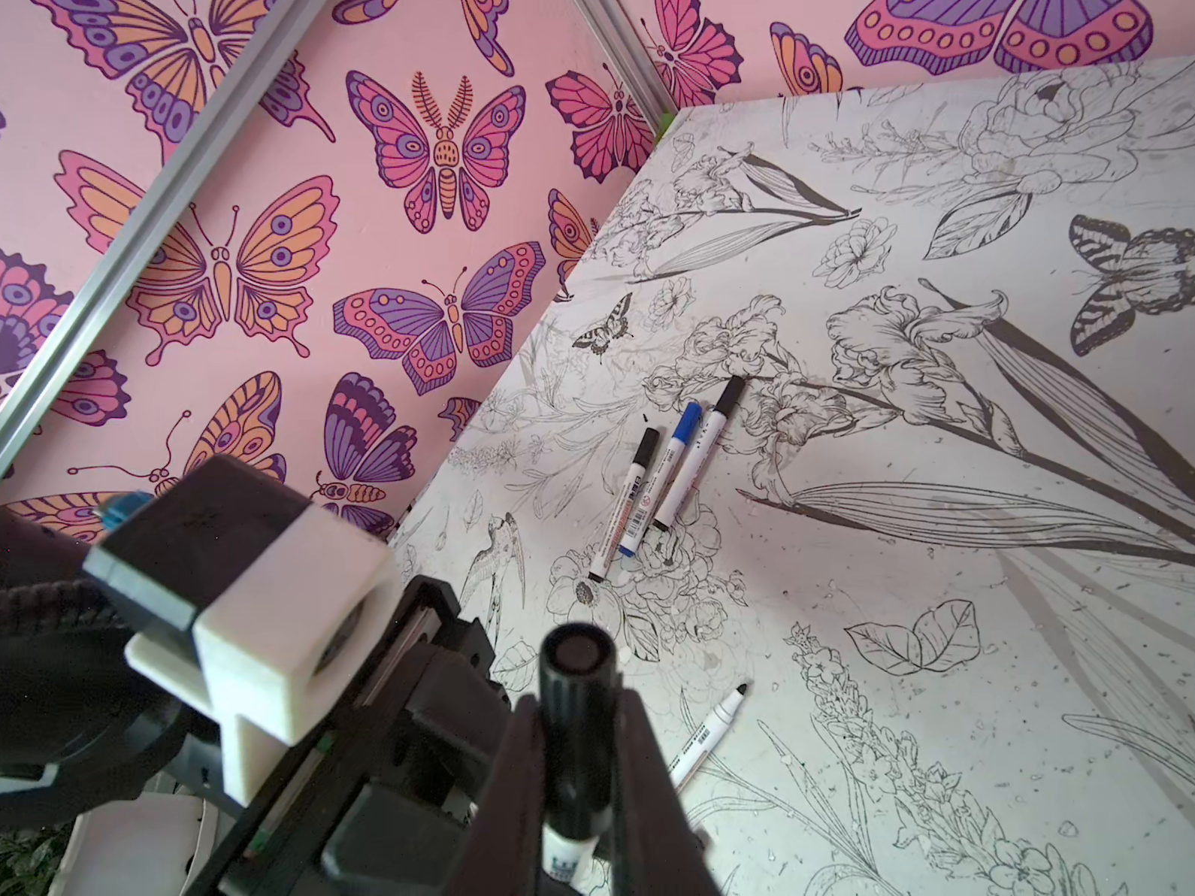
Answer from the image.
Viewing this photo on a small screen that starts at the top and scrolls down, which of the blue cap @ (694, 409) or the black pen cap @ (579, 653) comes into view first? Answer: The blue cap.
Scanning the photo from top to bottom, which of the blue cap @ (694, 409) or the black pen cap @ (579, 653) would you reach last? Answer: The black pen cap.
